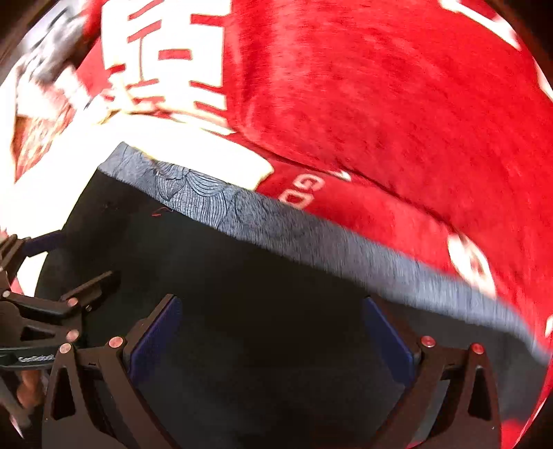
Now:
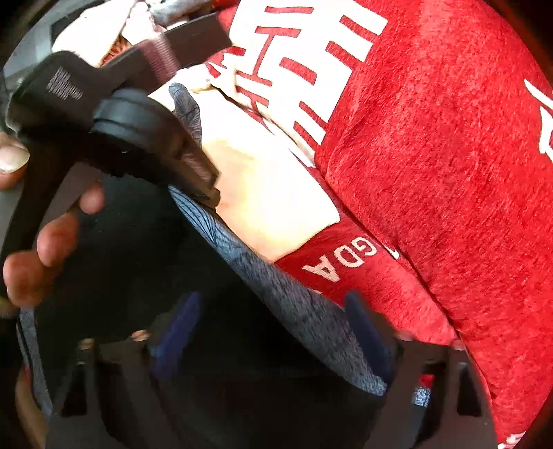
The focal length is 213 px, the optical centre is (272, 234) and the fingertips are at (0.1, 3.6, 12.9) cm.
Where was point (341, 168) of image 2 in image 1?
[253, 120]
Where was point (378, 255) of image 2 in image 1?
[327, 184]
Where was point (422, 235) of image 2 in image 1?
[359, 144]
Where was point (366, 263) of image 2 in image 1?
[318, 196]
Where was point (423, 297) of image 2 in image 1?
[394, 206]
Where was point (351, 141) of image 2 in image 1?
[251, 91]
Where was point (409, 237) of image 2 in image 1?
[348, 152]
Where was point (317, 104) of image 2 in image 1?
[204, 75]
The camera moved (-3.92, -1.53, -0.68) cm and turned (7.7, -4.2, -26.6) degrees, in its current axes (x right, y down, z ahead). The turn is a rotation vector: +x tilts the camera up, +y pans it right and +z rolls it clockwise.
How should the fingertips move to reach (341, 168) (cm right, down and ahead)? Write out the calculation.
Match in image 1: (253, 120)
Lens distortion: too large to triangulate
Depth ≈ 26.3 cm
Right of the camera ≈ 9.2 cm
Down from the camera ≈ -8.7 cm
From the fingertips = (right, down, depth) - fingertips = (9.2, -8.7, 26.3) - (0.1, 3.6, 12.9) = (9.1, -12.3, 13.4) cm
If I closed now, would that point be between the fingertips? no
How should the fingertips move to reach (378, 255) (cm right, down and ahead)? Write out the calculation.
Match in image 1: (327, 184)
Lens distortion: too large to triangulate
Depth ≈ 23.3 cm
Right of the camera ≈ 12.8 cm
Down from the camera ≈ 2.5 cm
From the fingertips = (right, down, depth) - fingertips = (12.8, 2.5, 23.3) - (0.1, 3.6, 12.9) = (12.7, -1.1, 10.4) cm
If I closed now, would that point be between the fingertips? no
